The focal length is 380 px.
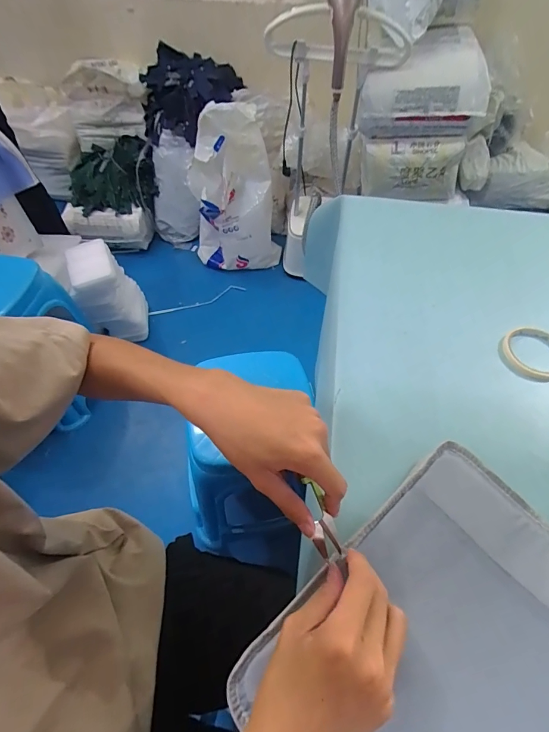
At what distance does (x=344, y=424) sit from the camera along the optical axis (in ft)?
1.57

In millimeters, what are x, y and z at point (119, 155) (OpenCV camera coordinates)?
(-734, -996, 1782)

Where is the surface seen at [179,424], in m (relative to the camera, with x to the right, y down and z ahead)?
(-0.316, 0.194, 1.248)

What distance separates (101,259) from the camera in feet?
4.02

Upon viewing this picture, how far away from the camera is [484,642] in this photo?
31.6cm

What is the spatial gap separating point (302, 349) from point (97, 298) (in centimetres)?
75.6

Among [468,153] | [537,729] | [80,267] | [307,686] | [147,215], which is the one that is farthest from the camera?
[147,215]

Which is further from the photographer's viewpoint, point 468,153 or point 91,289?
point 468,153

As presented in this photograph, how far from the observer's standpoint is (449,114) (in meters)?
1.22

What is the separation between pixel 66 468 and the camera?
1212 millimetres

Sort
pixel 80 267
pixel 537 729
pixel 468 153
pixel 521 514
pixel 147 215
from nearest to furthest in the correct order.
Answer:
pixel 537 729, pixel 521 514, pixel 80 267, pixel 468 153, pixel 147 215

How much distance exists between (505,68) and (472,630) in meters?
1.87

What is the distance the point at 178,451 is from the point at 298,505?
0.97 meters

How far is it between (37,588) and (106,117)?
2.01 m

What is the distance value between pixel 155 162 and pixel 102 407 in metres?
1.22

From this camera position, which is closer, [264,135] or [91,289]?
[91,289]

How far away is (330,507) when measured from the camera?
33.5cm

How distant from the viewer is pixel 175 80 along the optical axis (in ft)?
5.12

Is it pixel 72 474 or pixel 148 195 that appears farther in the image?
pixel 148 195

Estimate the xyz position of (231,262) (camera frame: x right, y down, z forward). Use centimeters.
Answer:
(-19.7, -46.8, 170.8)

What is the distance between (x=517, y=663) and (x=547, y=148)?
72.77 inches

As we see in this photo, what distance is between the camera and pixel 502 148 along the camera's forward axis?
5.028ft

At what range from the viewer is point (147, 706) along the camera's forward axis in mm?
411
